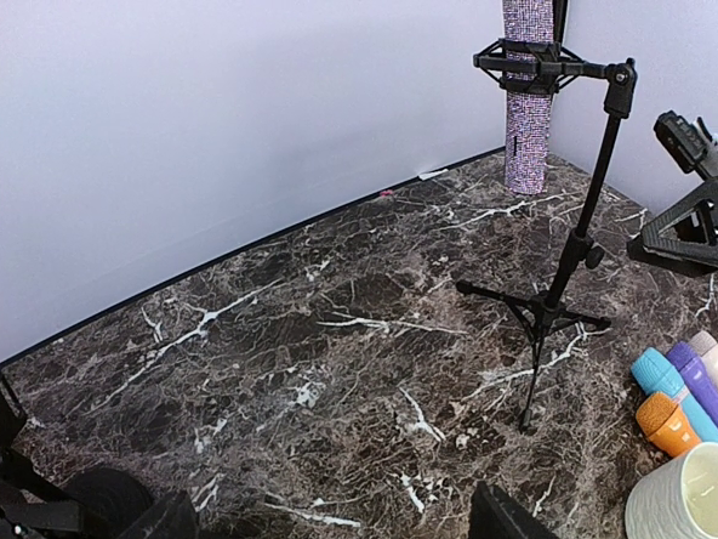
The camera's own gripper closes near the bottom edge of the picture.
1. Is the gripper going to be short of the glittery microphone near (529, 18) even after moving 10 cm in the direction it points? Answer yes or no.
yes
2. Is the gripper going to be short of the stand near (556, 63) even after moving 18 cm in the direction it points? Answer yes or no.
yes
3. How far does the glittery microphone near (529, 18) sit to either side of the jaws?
right: 6.0 in
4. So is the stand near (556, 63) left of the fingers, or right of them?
right
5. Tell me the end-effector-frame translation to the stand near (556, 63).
right: 6.8 in, then up: 5.7 in, then forward: 9.3 in
